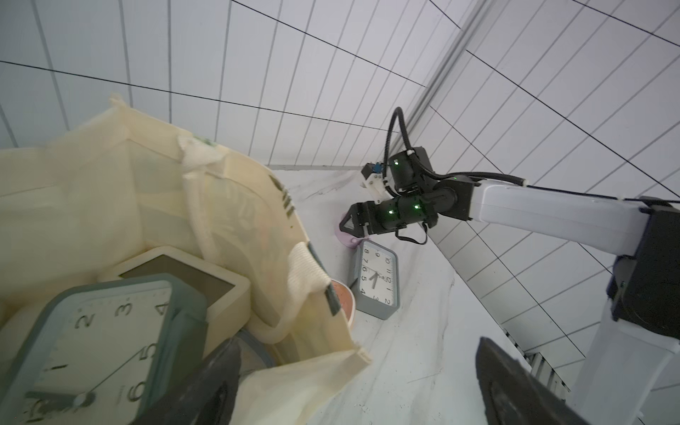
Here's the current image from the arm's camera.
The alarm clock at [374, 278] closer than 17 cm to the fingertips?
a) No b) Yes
a

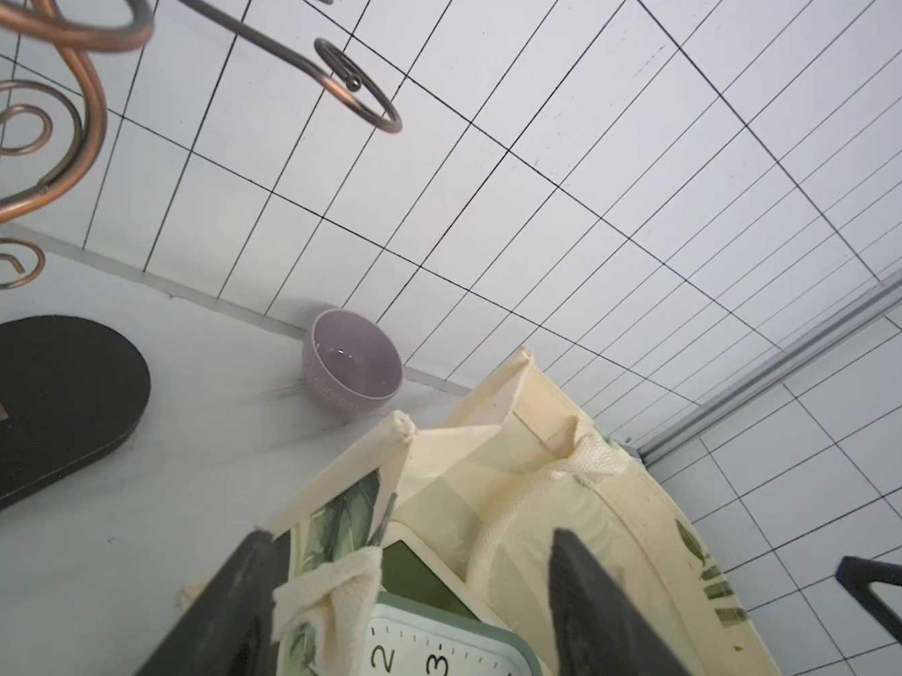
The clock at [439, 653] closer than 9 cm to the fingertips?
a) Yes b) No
b

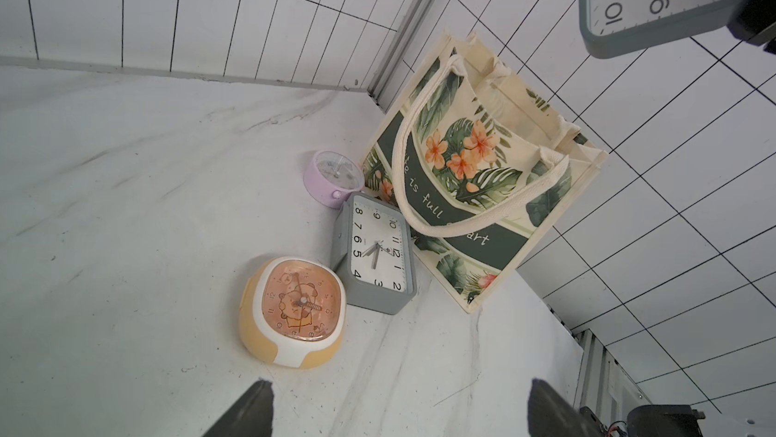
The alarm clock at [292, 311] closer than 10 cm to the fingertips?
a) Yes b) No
b

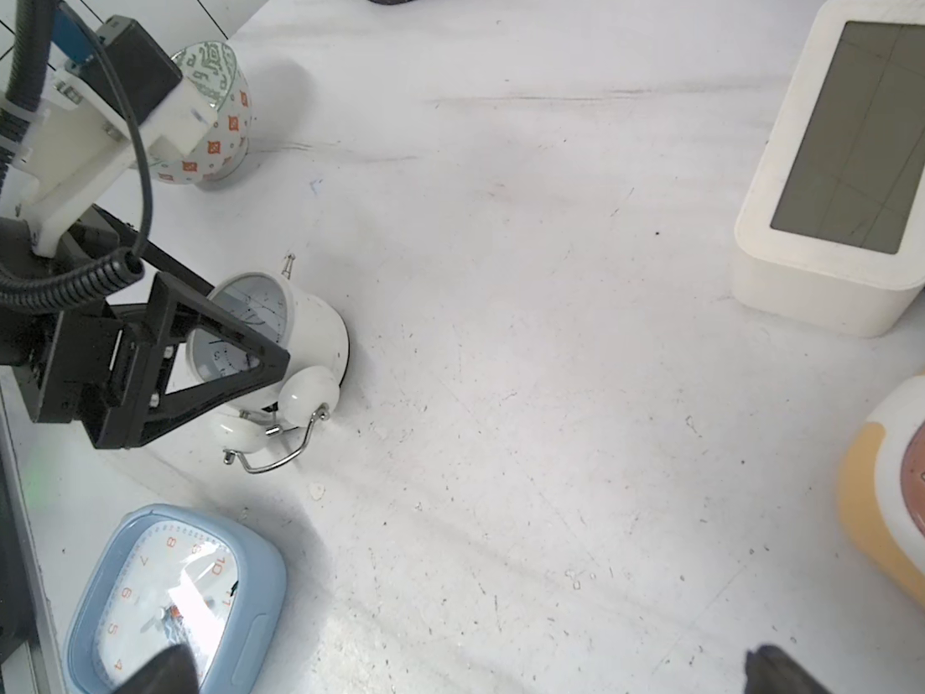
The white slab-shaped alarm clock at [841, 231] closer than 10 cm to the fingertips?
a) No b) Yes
a

